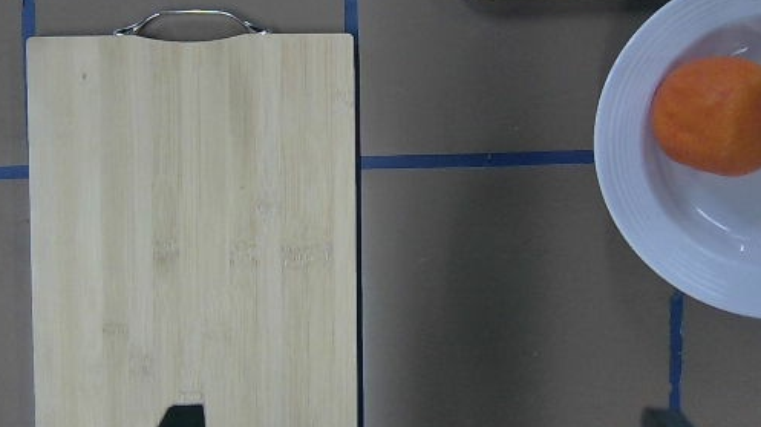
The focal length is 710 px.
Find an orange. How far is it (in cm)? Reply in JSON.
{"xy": [720, 109], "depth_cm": 44.4}
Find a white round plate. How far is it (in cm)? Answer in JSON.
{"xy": [747, 244], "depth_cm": 51.6}
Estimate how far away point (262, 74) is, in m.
0.52
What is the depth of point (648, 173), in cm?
49.3
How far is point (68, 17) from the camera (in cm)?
53.2
